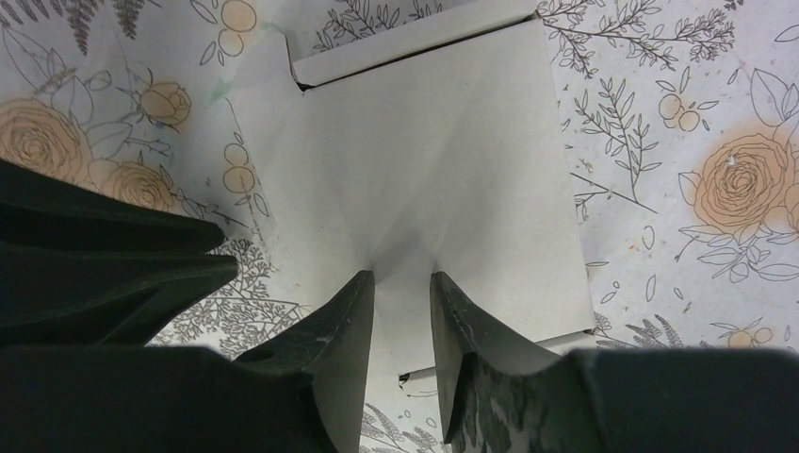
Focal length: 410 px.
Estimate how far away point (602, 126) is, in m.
0.163
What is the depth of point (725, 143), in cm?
16.6
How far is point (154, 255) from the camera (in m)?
0.128
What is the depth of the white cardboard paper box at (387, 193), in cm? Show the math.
Real size ≈ 12.1 cm
Opposite edges: (272, 214), (566, 162)
Apparent size = sqrt((566 - 272)^2 + (214 - 162)^2) = 299 px
Distance = focal length * real size / apparent size = 410 * 12.1 / 299 = 16.6 cm
